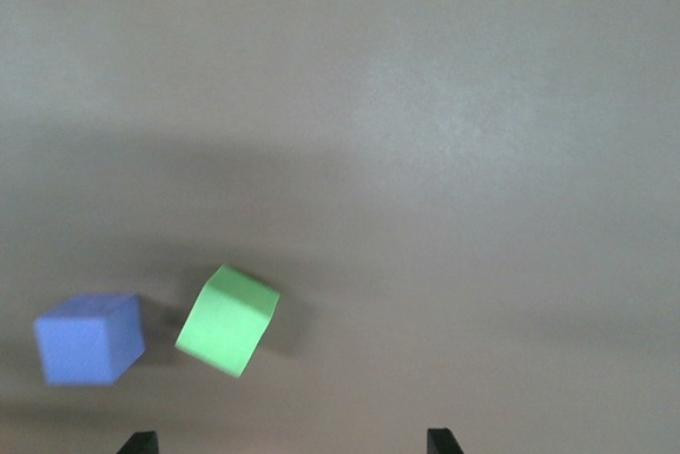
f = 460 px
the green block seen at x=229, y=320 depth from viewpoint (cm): 36.5
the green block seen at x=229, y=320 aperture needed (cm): 5.9
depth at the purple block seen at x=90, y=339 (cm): 37.2
